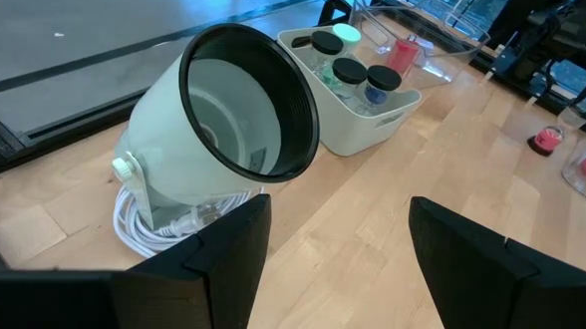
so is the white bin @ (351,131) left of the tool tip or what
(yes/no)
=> No
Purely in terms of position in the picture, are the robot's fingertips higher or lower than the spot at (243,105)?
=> Lower
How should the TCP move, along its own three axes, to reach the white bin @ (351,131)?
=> Right by 4.1 centimetres, down by 5.6 centimetres and forward by 28.8 centimetres
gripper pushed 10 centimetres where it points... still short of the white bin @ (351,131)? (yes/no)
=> Yes
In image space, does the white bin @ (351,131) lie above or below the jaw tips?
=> Above
